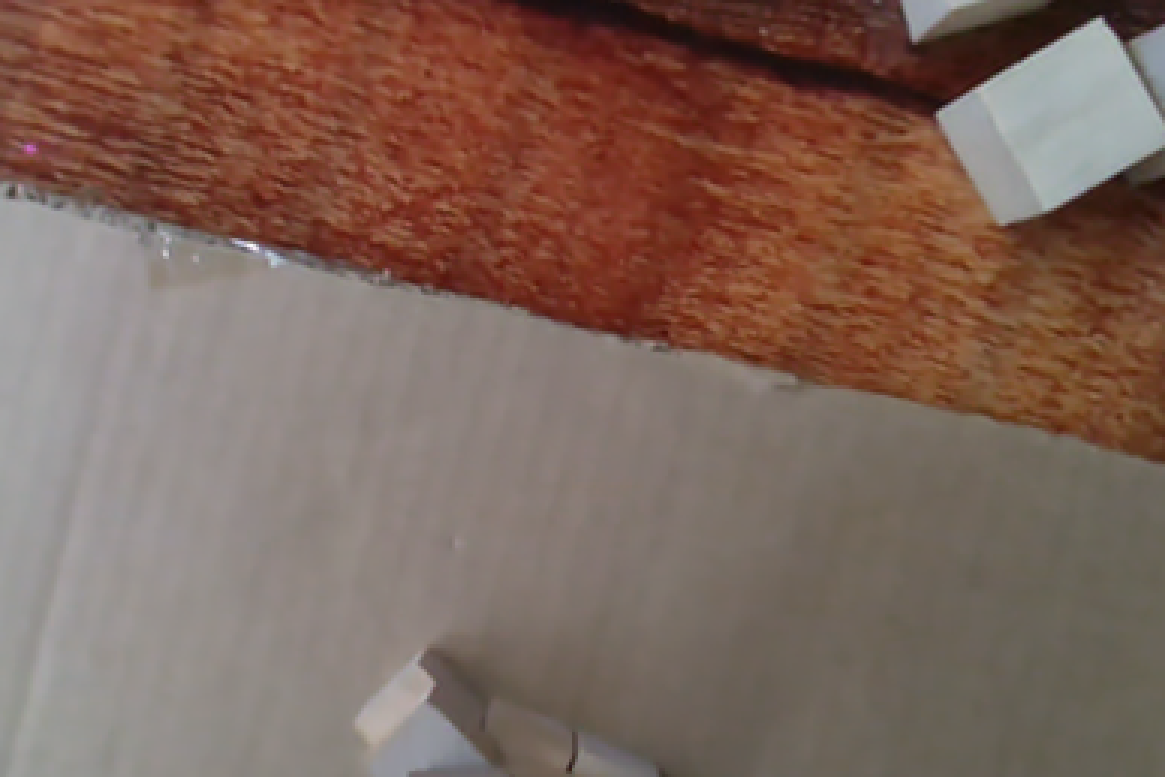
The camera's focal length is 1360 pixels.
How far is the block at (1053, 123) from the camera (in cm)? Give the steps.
Physical span: about 3.0 cm
Opposite edges: (1020, 65), (1090, 188)
Apparent span = sqrt((1090 - 1020)^2 + (188 - 65)^2) = 142 px
Depth = focal length * physical span / apparent span = 1360 * 3.0 / 142 = 28.7 cm
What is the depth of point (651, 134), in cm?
31.6
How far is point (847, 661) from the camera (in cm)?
31.3
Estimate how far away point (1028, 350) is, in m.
0.314
